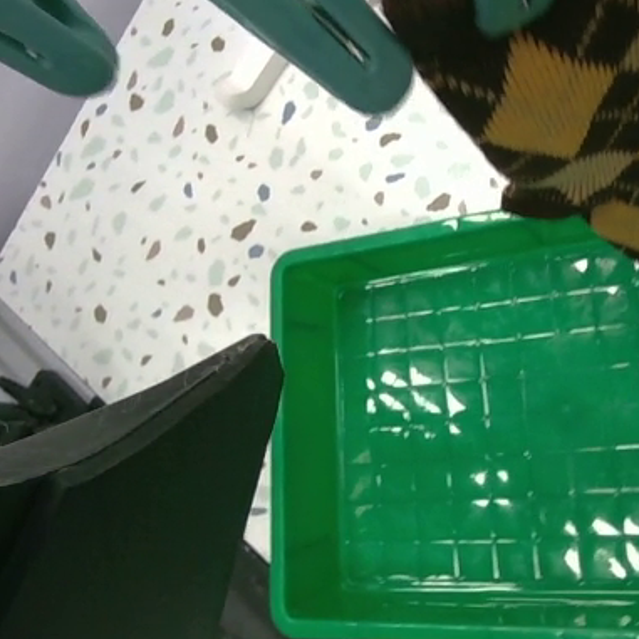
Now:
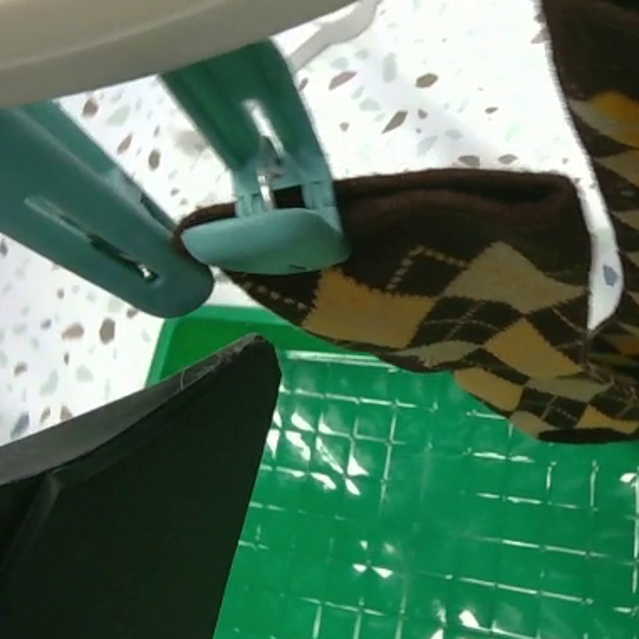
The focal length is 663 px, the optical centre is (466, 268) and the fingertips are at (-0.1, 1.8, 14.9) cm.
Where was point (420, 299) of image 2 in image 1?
[602, 71]
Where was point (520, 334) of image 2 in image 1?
out of view
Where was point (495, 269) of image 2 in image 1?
out of view
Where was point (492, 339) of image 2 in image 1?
out of view
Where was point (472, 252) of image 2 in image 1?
out of view
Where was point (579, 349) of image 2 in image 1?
out of view
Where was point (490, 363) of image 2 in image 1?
out of view
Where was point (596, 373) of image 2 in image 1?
out of view
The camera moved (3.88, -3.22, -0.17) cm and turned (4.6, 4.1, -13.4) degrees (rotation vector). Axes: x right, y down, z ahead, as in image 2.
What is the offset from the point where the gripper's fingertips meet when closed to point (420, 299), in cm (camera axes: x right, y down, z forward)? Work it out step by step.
Same point in image 1: (602, 71)
Lens distortion: small
Corrected for the turn = (602, 71) rotated by (-4.6, -4.1, 13.4) degrees = (586, 160)
Parallax in x = 586 - 420 = 166 px
Pixels from centre = 586 - 466 = 120 px
Depth = (focal length · move right - pixels from centre · move ahead) / parallax = (663 · 3.88 - 120 · (-0.17)) / 166 = (2572.44 - (-20.4)) / 166 = 2592.84 / 166 = 15.6 cm
Right of the camera = (x - centre x) · depth / focal length = (420 - 466) · 15.6 / 663 = -1.1 cm
Down from the camera = (y - centre y) · depth / focal length = (299 - 268) · 15.6 / 663 = 0.7 cm
From the fingertips = (right, down, depth) - fingertips = (-1.1, 0.7, 15.6) - (-0.1, 1.8, 14.9) = (-1.0, -1.1, 0.7) cm
Would the fingertips close on that exact spot? maybe
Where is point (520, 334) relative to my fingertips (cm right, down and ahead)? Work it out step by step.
Same point in image 1: out of view, so can't triangulate
Estimated depth ≈ 19.4 cm
Right of the camera = (x - centre x) · depth / focal length = (520 - 466) · 19.4 / 663 = 1.6 cm
Down from the camera = (y - centre y) · depth / focal length = (334 - 268) · 19.4 / 663 = 1.9 cm
From the fingertips = (right, down, depth) - fingertips = (1.6, 1.9, 19.4) - (-0.1, 1.8, 14.9) = (1.7, 0.1, 4.5) cm
Would the fingertips close on that exact spot? no
